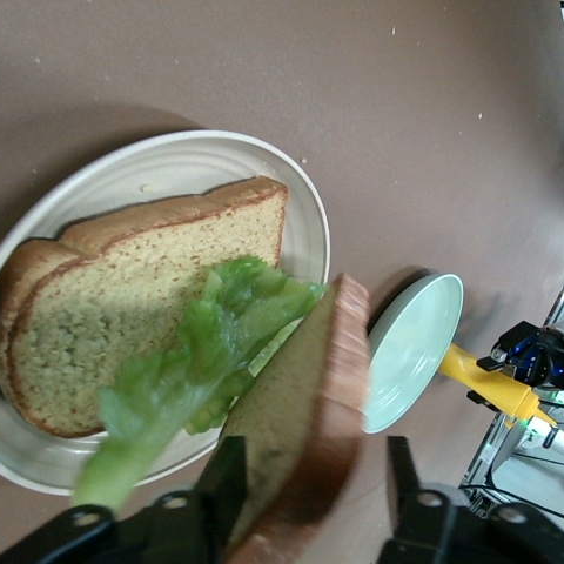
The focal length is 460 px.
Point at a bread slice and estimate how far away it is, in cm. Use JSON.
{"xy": [94, 299], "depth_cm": 18.2}
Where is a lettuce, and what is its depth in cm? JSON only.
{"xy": [185, 384], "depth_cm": 20.6}
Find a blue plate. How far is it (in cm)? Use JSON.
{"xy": [413, 334], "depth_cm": 53.5}
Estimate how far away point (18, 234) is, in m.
0.151
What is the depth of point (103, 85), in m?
0.176
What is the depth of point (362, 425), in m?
0.154
